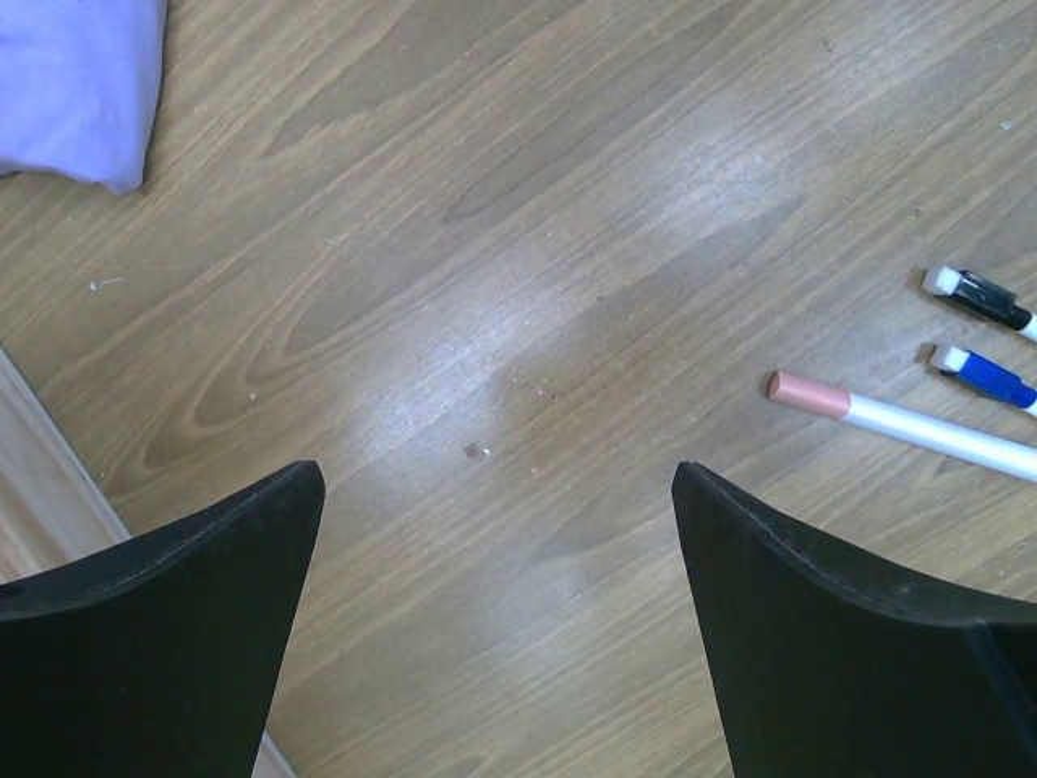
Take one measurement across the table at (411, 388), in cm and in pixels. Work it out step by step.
True span ≈ 42.6 cm
Opposite edges: (34, 388), (956, 388)
Span in the image = 956 - 34 = 922 px
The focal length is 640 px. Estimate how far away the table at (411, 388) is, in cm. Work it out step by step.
Depth = focal length * true span / span in the image = 640 * 42.6 / 922 = 29.6 cm
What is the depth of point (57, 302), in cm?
30.3
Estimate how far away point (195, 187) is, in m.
0.289
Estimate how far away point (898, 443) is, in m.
0.270
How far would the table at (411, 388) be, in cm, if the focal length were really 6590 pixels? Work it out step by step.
Depth = focal length * true span / span in the image = 6590 * 42.6 / 922 = 304.5 cm
